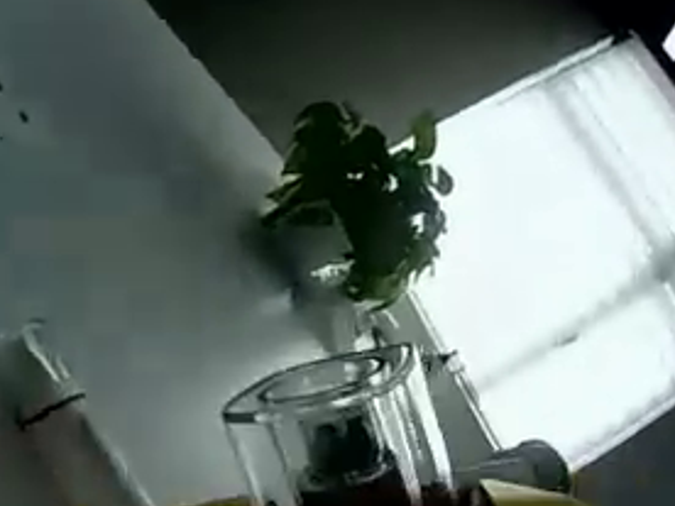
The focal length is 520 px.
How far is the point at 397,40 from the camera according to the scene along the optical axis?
250.4 centimetres

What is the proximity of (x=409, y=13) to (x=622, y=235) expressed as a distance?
5.204ft

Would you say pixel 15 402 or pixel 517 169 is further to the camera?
pixel 517 169

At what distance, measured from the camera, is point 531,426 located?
217.5cm

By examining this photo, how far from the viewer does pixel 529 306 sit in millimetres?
2272

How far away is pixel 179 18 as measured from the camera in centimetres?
272.4

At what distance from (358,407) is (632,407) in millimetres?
2516

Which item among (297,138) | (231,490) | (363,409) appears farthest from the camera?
(297,138)

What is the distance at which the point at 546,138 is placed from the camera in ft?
7.83

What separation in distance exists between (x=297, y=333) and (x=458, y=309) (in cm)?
171.8

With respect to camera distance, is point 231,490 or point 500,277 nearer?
point 231,490

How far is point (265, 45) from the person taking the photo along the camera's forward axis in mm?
2614

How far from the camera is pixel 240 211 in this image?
2.699 feet

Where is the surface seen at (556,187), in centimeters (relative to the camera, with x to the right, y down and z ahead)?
(105.9, -32.4, 233.7)

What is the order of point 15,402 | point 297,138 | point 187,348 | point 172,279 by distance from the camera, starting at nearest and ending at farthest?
point 15,402, point 187,348, point 172,279, point 297,138

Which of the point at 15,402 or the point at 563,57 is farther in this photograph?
the point at 563,57

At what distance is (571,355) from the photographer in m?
2.19

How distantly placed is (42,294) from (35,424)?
0.10 m

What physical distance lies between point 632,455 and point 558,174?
141.2 centimetres

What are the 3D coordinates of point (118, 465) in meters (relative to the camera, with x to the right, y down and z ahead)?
(-0.121, 0.115, 0.247)

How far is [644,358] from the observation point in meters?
2.10

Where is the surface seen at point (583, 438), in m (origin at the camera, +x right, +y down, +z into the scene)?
(1.139, 0.876, 2.108)

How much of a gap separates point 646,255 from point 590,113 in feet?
2.57
